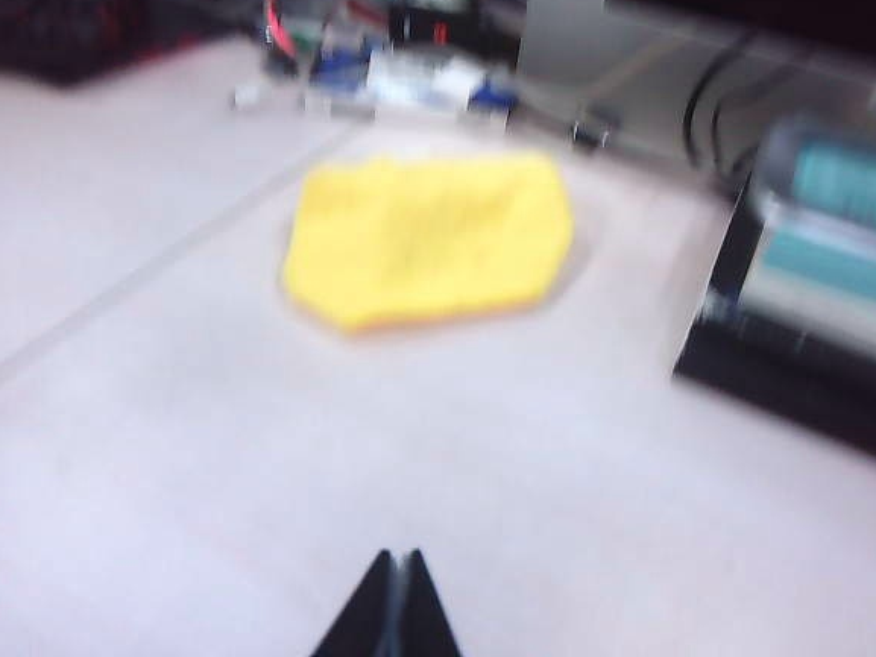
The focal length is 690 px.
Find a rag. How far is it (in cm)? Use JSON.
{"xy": [431, 237], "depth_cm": 46.1}
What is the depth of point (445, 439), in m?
0.372
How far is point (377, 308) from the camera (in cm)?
42.0
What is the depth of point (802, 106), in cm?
55.4
